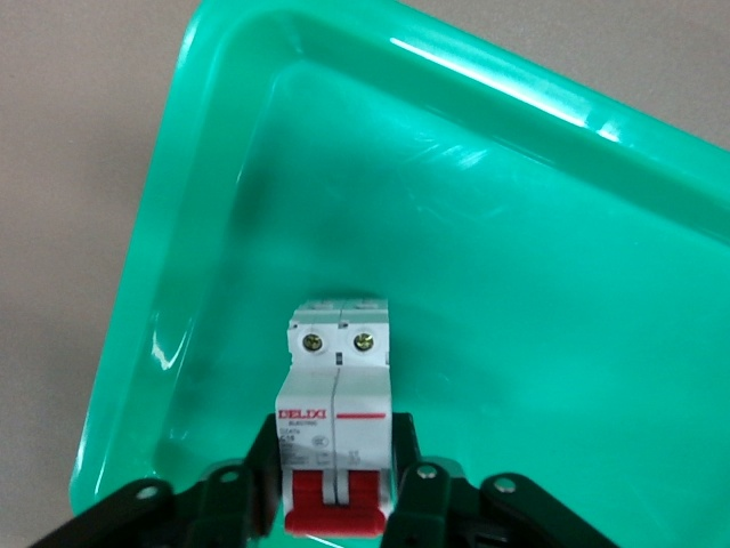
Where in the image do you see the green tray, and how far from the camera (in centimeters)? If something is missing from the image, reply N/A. (x=548, y=275), 19 cm
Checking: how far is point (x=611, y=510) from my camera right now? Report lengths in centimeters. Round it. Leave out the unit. 22
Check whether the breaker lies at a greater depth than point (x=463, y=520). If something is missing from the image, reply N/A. Yes.
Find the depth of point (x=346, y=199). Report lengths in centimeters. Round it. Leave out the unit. 18
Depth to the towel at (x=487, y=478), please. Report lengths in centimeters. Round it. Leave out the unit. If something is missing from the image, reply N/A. N/A
